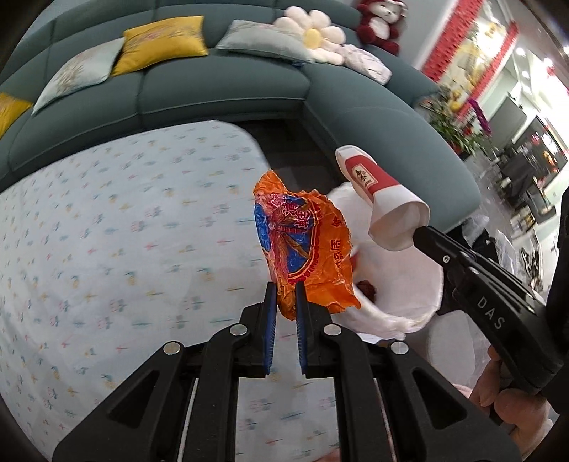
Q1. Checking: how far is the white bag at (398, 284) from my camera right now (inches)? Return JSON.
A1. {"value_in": 16.1}

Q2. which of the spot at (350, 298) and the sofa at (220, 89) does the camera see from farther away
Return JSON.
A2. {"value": "sofa at (220, 89)"}

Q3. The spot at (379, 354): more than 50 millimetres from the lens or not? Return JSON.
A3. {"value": true}

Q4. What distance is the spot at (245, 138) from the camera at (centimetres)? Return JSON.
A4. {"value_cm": 38.4}

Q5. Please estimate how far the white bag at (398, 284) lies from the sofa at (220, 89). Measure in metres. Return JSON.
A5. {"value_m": 0.826}

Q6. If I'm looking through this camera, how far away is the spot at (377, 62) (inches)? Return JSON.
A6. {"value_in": 41.3}

